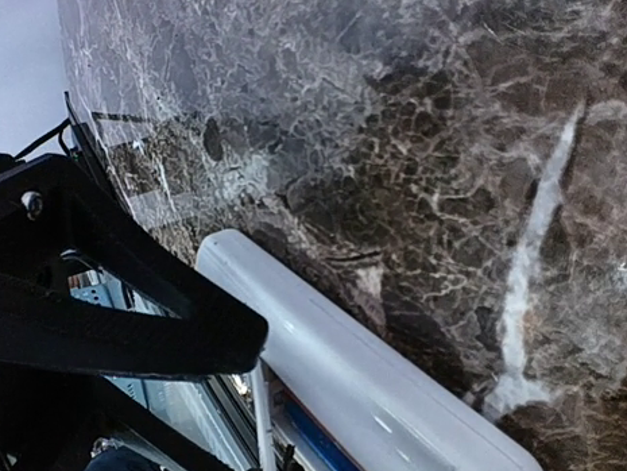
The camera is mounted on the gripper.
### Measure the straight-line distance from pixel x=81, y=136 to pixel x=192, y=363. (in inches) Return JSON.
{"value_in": 19.0}

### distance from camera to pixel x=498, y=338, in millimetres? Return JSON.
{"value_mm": 75}

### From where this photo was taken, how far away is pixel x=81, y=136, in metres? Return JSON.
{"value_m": 0.475}

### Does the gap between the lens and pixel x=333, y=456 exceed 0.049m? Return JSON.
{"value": true}

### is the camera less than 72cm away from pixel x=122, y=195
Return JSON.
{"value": true}

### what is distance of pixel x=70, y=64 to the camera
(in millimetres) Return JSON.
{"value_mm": 464}

